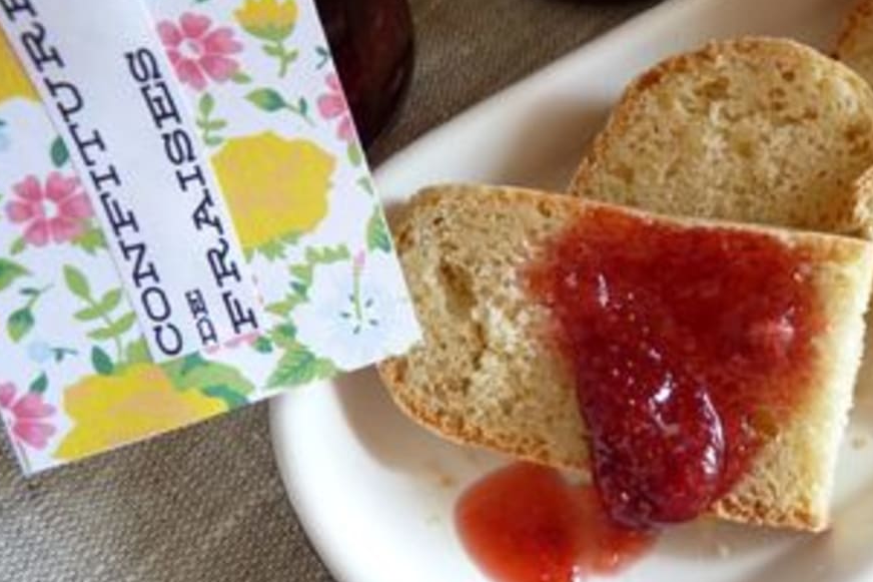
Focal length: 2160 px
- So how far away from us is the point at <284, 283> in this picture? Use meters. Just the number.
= 0.331
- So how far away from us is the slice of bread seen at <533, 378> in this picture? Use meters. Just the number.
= 0.375
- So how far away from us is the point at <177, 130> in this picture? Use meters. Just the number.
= 0.311
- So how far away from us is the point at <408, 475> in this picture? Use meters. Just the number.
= 0.378
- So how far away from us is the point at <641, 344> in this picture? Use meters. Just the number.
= 0.366
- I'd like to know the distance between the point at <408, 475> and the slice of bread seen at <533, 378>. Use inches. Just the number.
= 1.1
